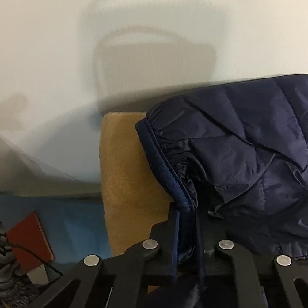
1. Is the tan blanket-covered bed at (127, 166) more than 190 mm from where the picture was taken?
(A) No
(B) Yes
(A) No
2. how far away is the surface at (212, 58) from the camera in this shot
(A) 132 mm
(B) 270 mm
(A) 132 mm
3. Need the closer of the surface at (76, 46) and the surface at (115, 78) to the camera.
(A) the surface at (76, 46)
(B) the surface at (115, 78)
(A) the surface at (76, 46)
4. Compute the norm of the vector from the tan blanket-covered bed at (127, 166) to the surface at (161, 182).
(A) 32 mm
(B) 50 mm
(A) 32 mm
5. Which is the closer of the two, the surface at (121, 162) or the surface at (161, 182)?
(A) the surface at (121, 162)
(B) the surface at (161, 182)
(B) the surface at (161, 182)
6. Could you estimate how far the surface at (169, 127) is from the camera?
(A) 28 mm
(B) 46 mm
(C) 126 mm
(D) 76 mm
(C) 126 mm
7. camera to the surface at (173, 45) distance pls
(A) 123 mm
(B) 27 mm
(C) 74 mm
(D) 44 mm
(A) 123 mm
